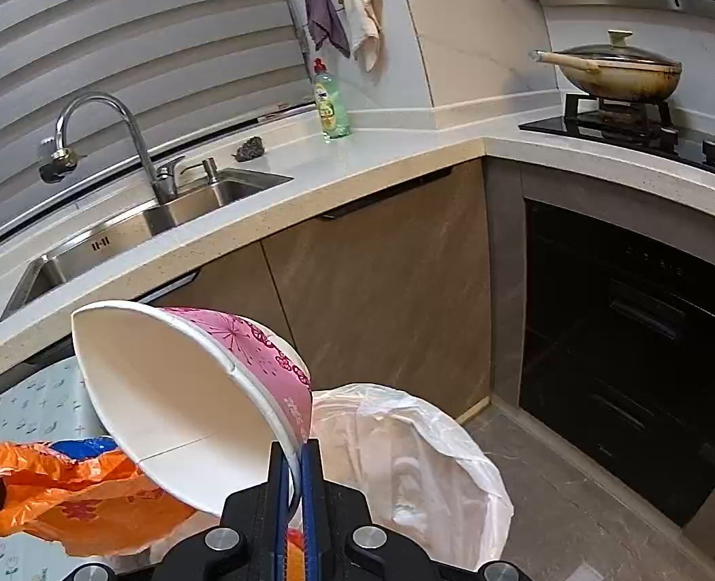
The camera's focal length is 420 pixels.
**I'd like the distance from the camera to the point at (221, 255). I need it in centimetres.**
59.5 centimetres

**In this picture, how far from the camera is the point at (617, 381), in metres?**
0.759 metres

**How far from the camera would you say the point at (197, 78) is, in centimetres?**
102.3 centimetres

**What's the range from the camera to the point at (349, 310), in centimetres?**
77.5 centimetres

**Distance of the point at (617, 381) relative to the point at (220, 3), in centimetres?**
138.1 centimetres

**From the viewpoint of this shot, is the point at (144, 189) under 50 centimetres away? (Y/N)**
N

